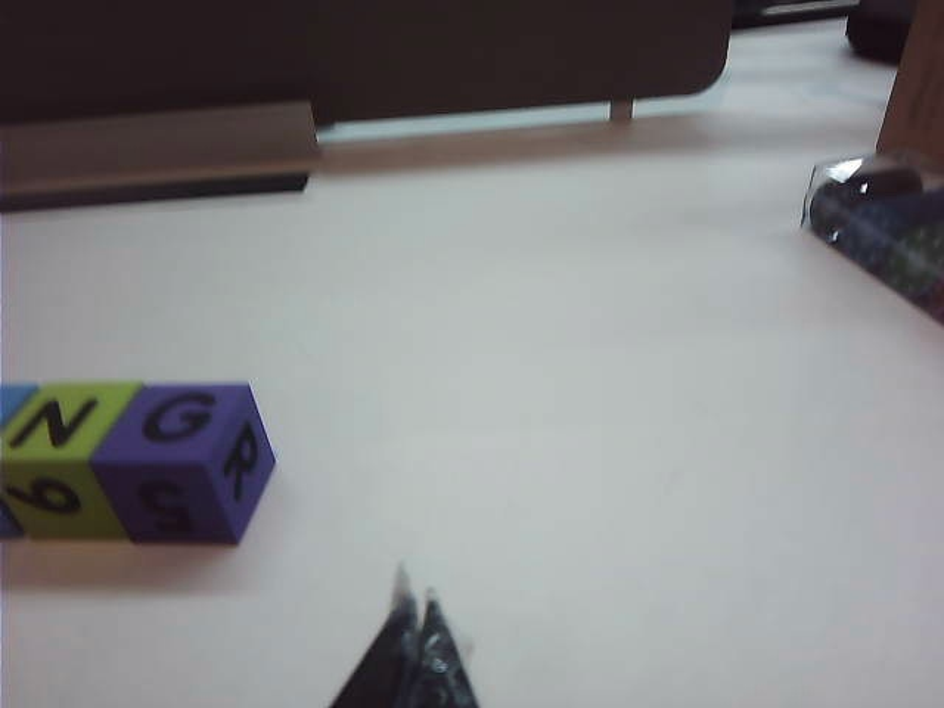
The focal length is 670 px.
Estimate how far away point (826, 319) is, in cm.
40.4
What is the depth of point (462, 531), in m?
0.295
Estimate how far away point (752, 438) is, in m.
0.328
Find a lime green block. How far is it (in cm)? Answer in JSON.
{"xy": [53, 494], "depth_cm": 28.8}
